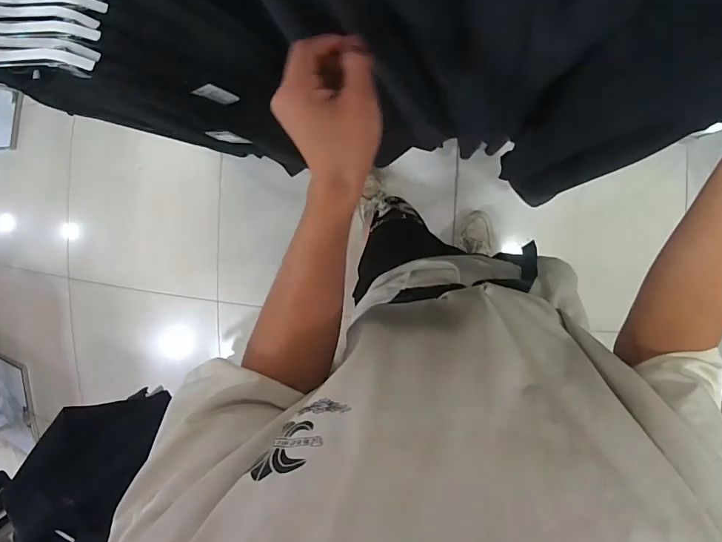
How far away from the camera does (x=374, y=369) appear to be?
0.335m

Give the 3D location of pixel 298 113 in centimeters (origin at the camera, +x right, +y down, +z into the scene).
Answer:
(-4.5, -11.1, 31.0)

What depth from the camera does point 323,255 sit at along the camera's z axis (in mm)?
361

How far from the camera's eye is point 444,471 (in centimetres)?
23.2

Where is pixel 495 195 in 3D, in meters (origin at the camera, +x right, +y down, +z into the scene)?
(0.430, -0.237, 1.411)

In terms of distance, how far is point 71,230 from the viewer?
1662mm

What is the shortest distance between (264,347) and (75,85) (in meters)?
0.432

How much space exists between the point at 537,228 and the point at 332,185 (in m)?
1.250

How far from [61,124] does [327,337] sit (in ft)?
6.222

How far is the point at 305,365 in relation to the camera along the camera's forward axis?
392 millimetres

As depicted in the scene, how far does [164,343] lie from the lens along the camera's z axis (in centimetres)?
164.7

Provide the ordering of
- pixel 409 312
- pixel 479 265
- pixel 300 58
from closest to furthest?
pixel 300 58, pixel 409 312, pixel 479 265

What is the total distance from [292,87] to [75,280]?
6.059ft

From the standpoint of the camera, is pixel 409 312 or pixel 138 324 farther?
pixel 138 324

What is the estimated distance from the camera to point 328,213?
34.8 centimetres

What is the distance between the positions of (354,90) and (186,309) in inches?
58.69

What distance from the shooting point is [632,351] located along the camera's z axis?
348 millimetres

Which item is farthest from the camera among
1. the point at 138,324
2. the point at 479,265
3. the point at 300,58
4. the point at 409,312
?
the point at 138,324

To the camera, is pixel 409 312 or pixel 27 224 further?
pixel 27 224

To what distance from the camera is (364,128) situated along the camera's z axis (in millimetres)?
318

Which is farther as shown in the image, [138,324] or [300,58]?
[138,324]

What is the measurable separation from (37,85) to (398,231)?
0.633 meters

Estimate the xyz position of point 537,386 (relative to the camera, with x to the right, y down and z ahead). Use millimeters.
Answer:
(129, 87, 312)
